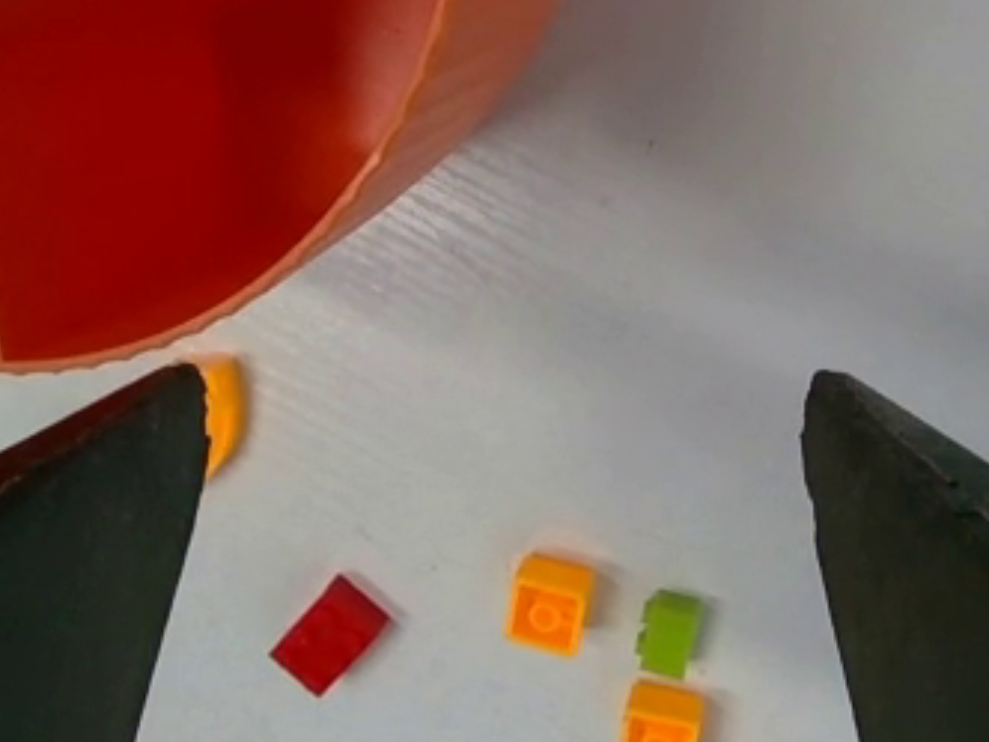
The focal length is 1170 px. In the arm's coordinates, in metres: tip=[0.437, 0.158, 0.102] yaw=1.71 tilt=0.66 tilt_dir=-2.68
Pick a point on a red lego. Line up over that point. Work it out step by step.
Red lego: pixel (344, 627)
Going straight down, the gripper lands at: (627, 234)
Gap right in the image ~ -0.062 m
Gap up in the image ~ -0.093 m
Image right, in the arm's axes = (cos(yaw), sin(yaw)) = (cos(1.71), sin(1.71)) = (-0.139, 0.990)
Image up, in the arm's axes = (-sin(yaw), cos(yaw)) = (-0.990, -0.139)
Move = gap right * image right + gap up * image up = -0.062 * (-0.139, 0.990) + (-0.093) * (-0.990, -0.139) = (0.101, -0.048) m
Goal = tip + move = (0.437, 0.158) + (0.101, -0.048) = (0.538, 0.110) m
Length of the move = sqrt(0.101**2 + (-0.048)**2) = 0.112 m
Already lined up (within 0.02 m)? 0.112 >= 0.02, so no
